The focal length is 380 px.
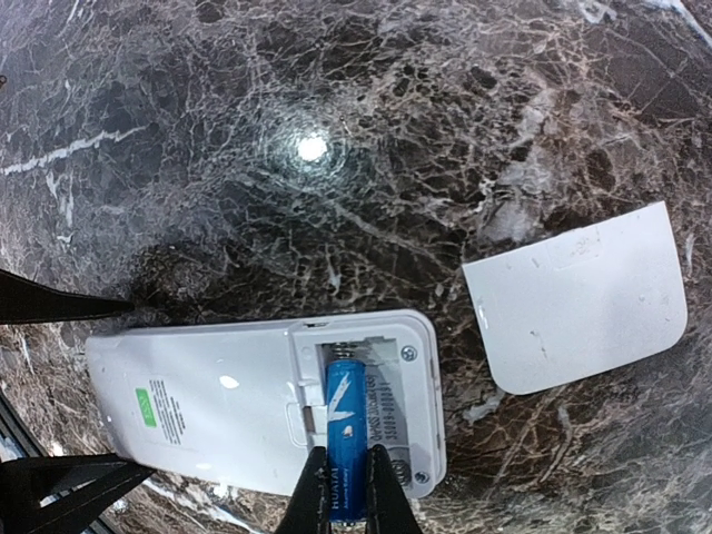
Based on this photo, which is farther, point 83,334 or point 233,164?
point 83,334

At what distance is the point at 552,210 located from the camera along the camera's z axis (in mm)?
86

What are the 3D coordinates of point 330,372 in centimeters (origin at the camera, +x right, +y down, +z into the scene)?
(-0.4, 2.7, 9.6)

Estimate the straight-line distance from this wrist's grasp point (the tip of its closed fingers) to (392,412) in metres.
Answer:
0.018

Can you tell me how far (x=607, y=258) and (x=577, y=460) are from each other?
60 mm

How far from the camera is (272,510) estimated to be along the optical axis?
0.127 meters

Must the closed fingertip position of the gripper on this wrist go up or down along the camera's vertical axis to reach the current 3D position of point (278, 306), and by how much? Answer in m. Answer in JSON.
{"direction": "up", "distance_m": 0.040}

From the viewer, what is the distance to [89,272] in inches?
5.99

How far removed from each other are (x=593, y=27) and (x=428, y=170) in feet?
0.216

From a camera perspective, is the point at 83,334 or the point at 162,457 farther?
the point at 83,334

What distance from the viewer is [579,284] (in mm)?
76

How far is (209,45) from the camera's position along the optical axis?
0.118 m

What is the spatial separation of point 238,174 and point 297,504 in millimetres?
96

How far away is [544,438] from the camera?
0.297 ft

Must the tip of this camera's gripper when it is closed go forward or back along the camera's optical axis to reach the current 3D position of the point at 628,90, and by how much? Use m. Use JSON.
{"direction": "back", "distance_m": 0.019}

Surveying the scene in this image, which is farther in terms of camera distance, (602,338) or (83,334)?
(83,334)

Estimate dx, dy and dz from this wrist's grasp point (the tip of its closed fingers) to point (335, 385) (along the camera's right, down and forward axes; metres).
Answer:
(-0.003, -0.022, 0.000)

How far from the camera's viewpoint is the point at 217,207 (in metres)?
0.121

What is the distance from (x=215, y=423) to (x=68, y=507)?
0.245 ft

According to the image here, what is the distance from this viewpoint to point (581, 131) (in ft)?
0.266

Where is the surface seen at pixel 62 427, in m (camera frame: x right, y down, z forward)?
(-0.183, 0.103, 0.184)

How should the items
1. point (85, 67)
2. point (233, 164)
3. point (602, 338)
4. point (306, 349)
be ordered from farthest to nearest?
1. point (85, 67)
2. point (233, 164)
3. point (306, 349)
4. point (602, 338)

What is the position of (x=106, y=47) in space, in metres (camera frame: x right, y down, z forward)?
(-0.118, -0.109, 0.141)

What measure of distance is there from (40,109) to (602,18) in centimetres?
27.6

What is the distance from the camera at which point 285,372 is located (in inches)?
3.85

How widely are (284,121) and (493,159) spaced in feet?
0.205

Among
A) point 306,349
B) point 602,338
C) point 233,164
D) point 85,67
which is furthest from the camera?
point 85,67
